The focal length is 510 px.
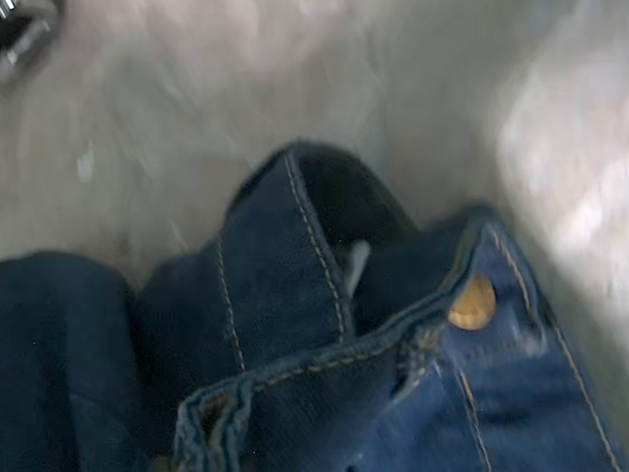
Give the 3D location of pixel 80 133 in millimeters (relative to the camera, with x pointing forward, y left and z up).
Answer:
(279, 140, 58)

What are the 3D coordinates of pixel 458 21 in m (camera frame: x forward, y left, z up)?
(0.192, -0.047, 0.071)

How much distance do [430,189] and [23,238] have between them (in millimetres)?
269

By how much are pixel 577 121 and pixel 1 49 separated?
29.9 centimetres

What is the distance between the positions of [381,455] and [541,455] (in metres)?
0.051

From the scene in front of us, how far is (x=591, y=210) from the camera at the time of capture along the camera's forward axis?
7.37 inches

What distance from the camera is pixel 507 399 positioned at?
18.8 centimetres

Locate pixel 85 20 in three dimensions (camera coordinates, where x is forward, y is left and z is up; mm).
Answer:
(264, 131, 116)

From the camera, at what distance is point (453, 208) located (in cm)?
20.3

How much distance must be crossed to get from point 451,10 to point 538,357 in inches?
4.37

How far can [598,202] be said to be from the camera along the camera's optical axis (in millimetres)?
186

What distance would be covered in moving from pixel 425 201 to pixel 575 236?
4.6cm

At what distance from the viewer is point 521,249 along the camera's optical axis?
185 mm

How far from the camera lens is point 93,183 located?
280mm

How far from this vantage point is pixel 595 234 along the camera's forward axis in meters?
0.188

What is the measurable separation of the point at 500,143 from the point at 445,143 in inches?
0.67

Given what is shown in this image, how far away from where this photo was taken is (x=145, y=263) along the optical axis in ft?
0.885

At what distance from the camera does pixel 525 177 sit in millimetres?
192
